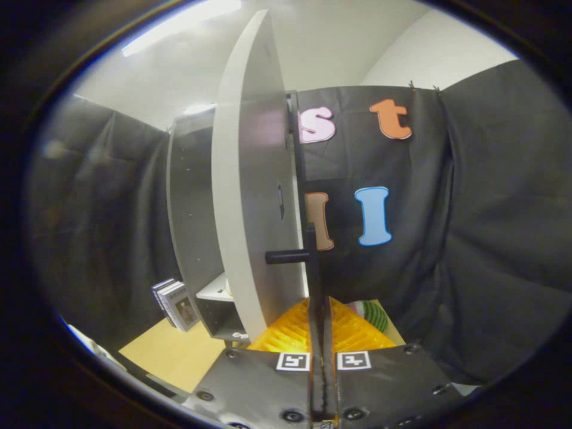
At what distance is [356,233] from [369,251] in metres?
0.12

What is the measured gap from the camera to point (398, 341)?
0.47 metres

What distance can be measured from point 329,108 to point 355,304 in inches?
40.92

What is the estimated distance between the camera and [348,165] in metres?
0.81

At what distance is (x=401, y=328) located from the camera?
31.89 inches

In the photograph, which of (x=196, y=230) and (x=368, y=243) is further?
(x=368, y=243)

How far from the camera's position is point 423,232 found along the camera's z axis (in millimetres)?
701

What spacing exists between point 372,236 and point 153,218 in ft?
3.89

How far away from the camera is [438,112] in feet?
1.91

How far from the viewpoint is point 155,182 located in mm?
989

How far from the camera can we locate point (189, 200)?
1.871ft

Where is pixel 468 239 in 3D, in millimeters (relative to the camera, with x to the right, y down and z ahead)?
(757, 114, 550)

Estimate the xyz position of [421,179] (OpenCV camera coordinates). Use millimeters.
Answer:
(576, -184, 685)

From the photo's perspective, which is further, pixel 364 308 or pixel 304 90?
pixel 304 90

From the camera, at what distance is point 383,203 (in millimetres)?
770

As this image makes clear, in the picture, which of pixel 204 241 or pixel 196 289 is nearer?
pixel 196 289

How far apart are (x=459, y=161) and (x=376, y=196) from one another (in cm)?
44.7
